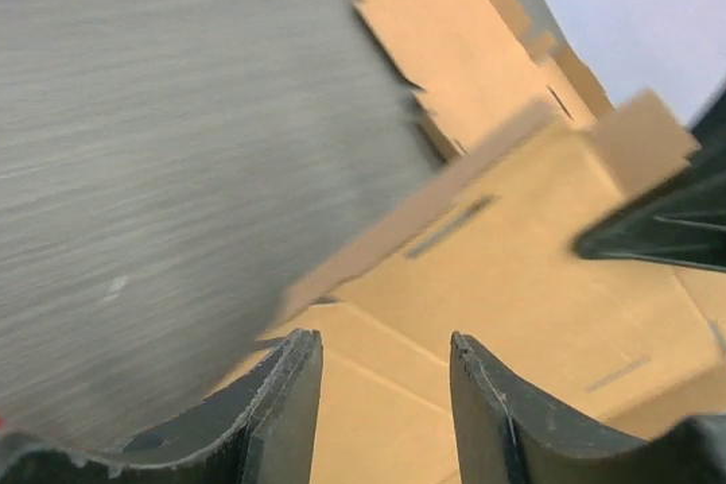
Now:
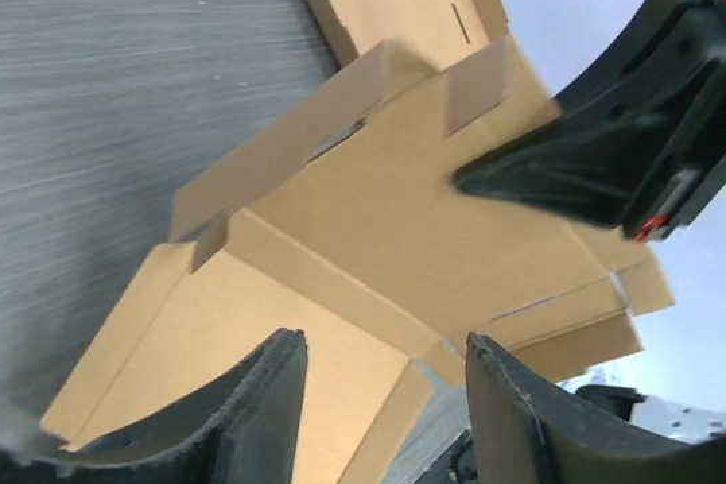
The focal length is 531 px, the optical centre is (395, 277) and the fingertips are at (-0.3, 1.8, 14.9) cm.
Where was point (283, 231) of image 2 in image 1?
[395, 329]
